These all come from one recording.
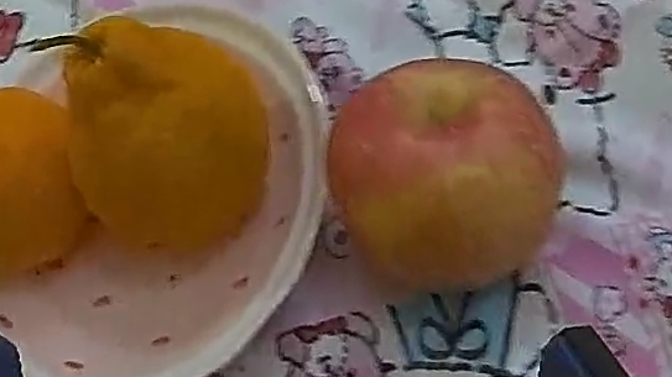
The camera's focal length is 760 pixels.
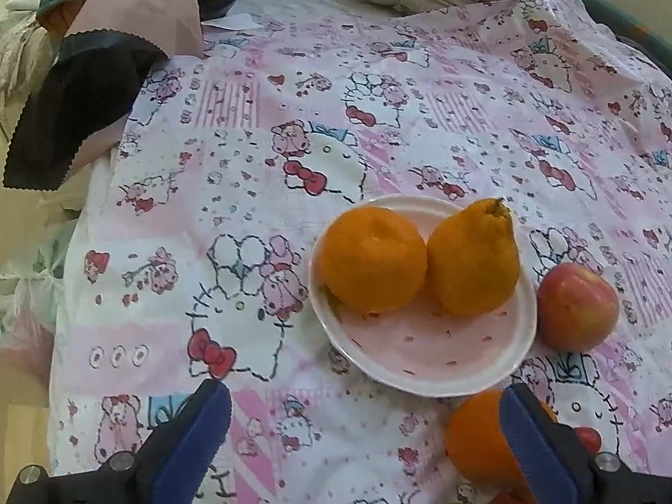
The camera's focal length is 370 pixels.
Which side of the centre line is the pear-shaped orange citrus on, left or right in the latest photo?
Right.
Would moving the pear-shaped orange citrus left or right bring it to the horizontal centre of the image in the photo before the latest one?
Right.
